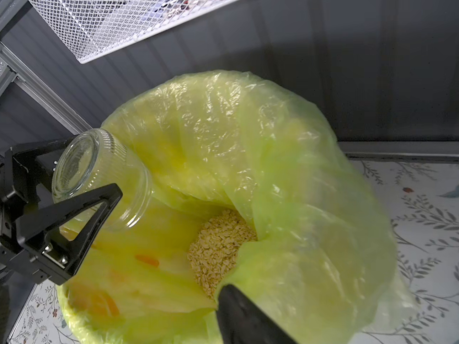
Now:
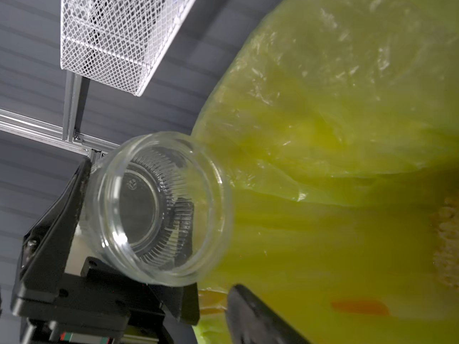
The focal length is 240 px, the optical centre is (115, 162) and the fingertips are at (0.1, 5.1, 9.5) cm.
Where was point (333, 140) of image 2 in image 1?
[181, 166]
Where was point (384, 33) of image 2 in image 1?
[225, 130]
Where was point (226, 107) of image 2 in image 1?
[137, 114]
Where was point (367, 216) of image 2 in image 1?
[176, 215]
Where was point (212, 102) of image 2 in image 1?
[129, 105]
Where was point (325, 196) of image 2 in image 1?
[162, 196]
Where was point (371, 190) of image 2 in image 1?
[184, 202]
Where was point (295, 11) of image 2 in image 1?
[198, 87]
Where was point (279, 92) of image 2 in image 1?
[169, 125]
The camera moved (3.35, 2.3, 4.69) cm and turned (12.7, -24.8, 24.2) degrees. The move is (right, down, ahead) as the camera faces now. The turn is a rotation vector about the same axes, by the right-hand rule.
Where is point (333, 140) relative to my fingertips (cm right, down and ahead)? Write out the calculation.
Same point in image 1: (181, 166)
Lens distortion: small, but non-square pixels can throw off triangulation
Estimated depth ≈ 20.7 cm
Right of the camera ≈ 18.9 cm
Down from the camera ≈ -1.7 cm
Offset = (right, down, depth) - fingertips = (18.9, -1.7, 20.7) - (0.1, 5.1, 9.5) = (18.8, -6.8, 11.2) cm
Would closing now pinch that exact spot? no
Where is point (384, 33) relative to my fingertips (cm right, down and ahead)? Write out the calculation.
Same point in image 1: (225, 130)
Lens distortion: small, but non-square pixels can throw off triangulation
Estimated depth ≈ 14.1 cm
Right of the camera ≈ 15.9 cm
Down from the camera ≈ -7.1 cm
Offset = (right, down, depth) - fingertips = (15.9, -7.1, 14.1) - (0.1, 5.1, 9.5) = (15.8, -12.2, 4.6) cm
Would closing now pinch that exact spot? no
